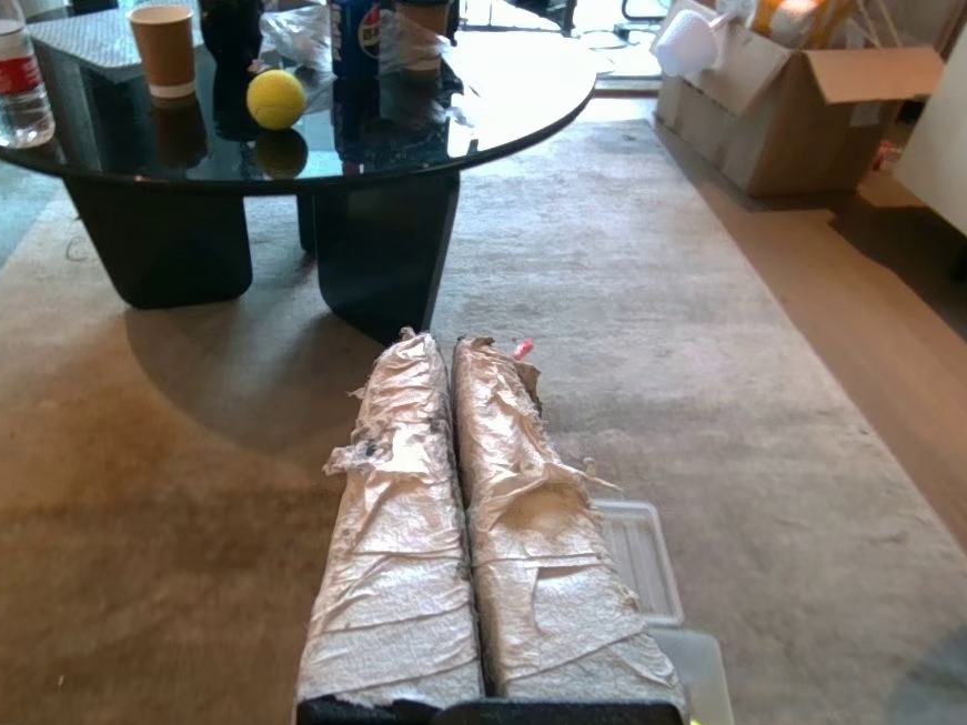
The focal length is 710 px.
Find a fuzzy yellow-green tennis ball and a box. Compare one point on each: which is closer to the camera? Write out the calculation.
Fuzzy yellow-green tennis ball: pixel (275, 98), depth ≈ 81.2 cm
Box: pixel (784, 114), depth ≈ 156.7 cm
Depths: 81.2 < 156.7
Closer: fuzzy yellow-green tennis ball
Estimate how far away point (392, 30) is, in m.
0.977
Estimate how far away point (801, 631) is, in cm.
85.0
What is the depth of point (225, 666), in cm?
81.5
